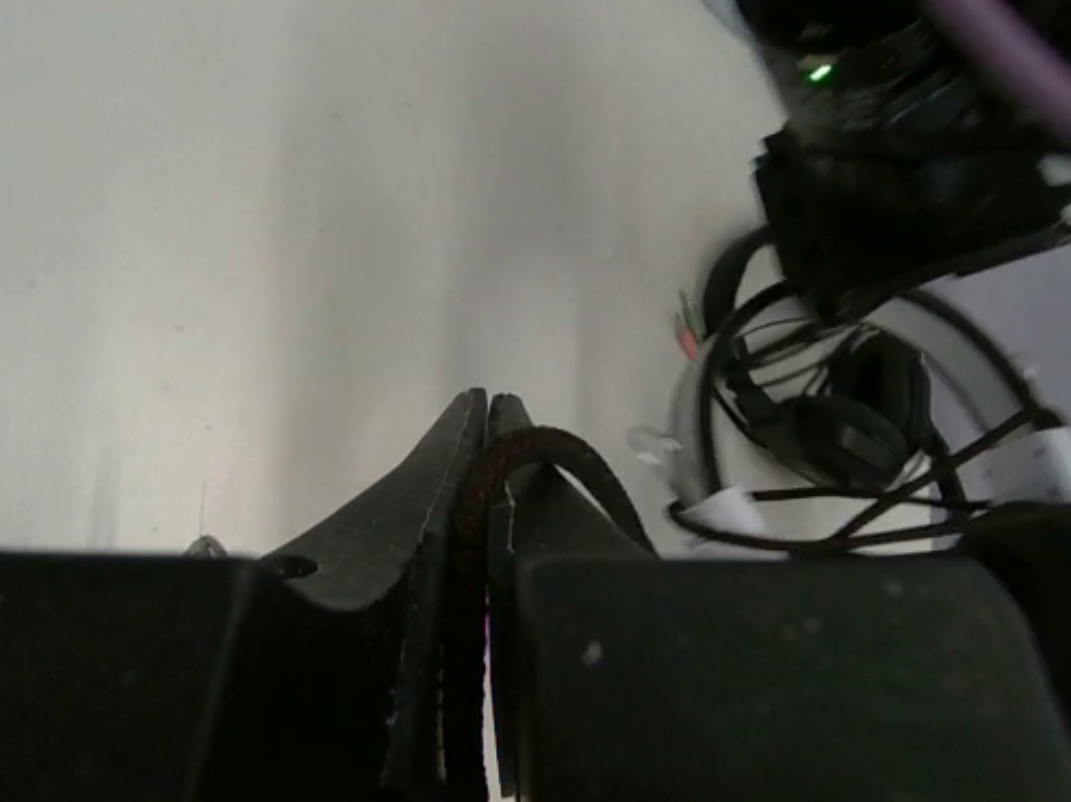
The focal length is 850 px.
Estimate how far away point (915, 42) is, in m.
0.19
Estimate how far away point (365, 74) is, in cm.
48.0
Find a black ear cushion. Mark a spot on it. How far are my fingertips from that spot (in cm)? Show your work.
Where the fingertips would meet: pixel (487, 415), depth: about 14.9 cm
Black ear cushion: pixel (848, 443), depth: about 53.0 cm
Ahead = object depth - fingertip depth = 53.0 - 14.9 = 38.1 cm
Right of the fingertips: about 21.0 cm
Down from the fingertips: about 6.0 cm
Total distance = sqrt(ahead^2 + right^2 + down^2) = sqrt(38.1^2 + 21.0^2 + 6.0^2) = 43.9 cm
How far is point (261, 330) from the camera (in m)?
0.43
